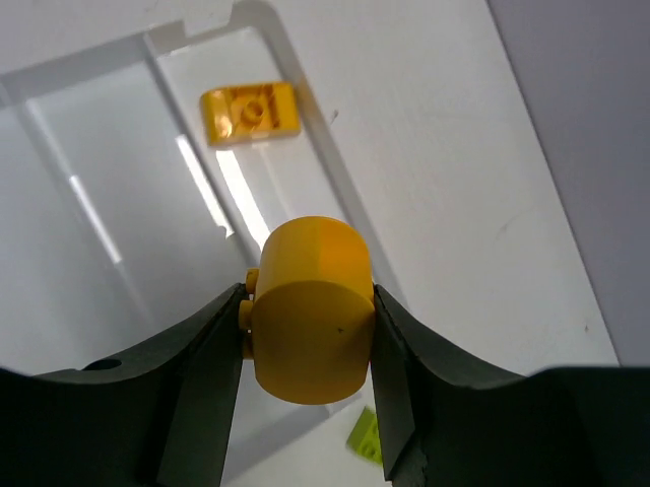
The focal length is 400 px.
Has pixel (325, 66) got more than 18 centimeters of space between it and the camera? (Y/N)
Y
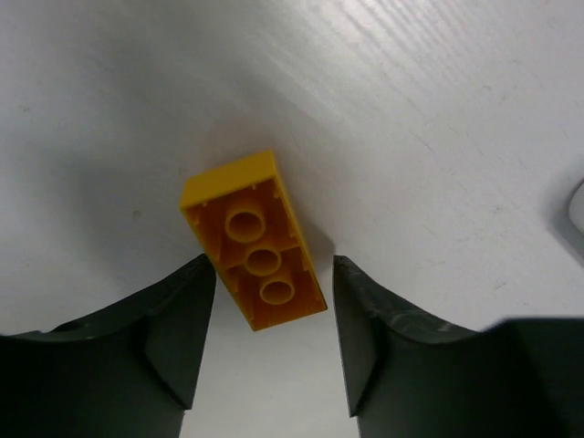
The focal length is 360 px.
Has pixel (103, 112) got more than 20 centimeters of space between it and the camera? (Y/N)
N
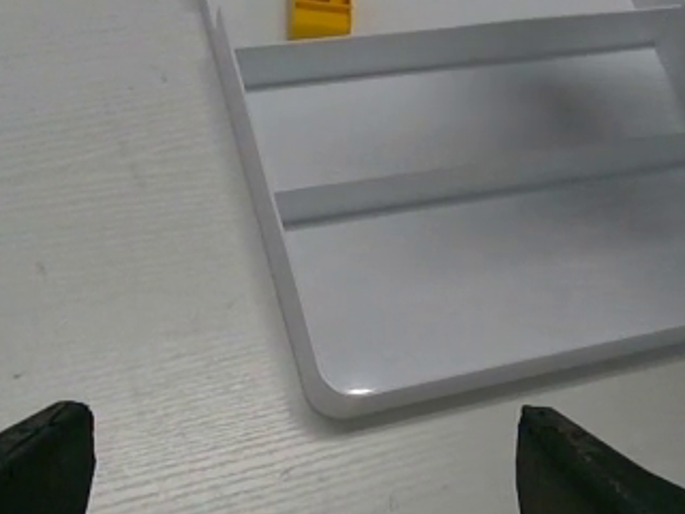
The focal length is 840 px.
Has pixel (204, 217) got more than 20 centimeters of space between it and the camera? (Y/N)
Y
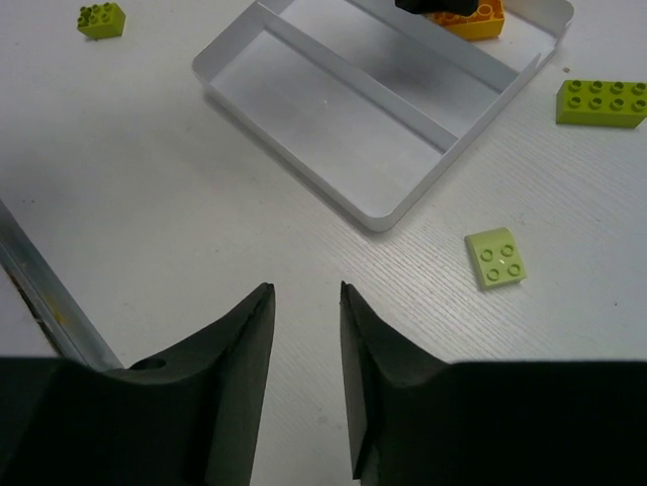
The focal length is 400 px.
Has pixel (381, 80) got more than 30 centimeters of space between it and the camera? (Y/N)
Y
